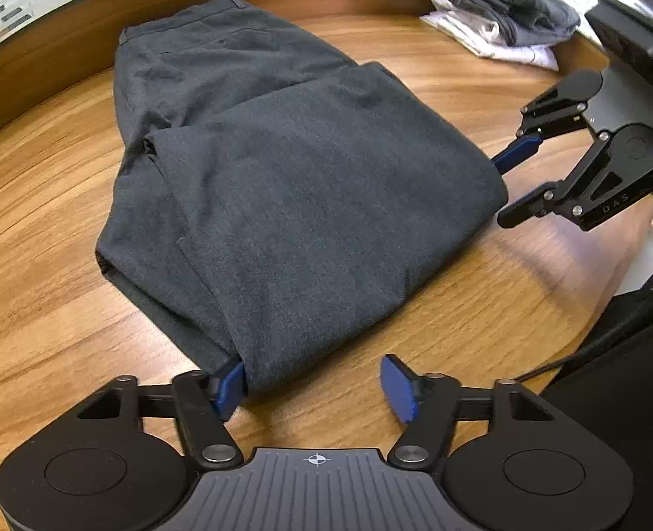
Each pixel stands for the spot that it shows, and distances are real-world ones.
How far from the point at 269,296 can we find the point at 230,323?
0.024m

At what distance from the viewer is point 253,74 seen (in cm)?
27.0

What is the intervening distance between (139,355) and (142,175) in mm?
123

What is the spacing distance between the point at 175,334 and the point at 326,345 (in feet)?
0.279

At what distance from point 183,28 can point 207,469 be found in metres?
0.442

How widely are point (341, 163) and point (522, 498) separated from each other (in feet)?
0.661

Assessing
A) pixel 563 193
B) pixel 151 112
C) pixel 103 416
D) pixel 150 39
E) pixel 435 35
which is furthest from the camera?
pixel 435 35

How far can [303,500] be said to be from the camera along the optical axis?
4.6cm

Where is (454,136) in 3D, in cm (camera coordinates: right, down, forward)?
(10.0, -10.1, 22.8)

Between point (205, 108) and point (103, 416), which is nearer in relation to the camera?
point (103, 416)

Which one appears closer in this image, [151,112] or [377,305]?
[377,305]

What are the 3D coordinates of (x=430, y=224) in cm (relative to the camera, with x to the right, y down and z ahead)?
(6.8, -2.7, 20.4)

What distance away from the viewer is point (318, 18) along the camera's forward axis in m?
0.433

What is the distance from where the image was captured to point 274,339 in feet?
0.491

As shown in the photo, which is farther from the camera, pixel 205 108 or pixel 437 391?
pixel 205 108

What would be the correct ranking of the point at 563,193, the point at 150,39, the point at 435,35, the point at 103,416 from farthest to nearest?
the point at 435,35 → the point at 150,39 → the point at 563,193 → the point at 103,416

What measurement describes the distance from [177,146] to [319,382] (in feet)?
0.573

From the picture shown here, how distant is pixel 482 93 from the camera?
36.0 centimetres

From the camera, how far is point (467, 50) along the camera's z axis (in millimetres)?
441

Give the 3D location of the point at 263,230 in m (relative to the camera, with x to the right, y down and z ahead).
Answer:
(-0.034, -0.019, 0.177)

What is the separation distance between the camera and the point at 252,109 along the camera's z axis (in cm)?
23.2

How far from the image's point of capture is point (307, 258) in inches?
6.93

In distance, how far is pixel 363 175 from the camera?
0.207m
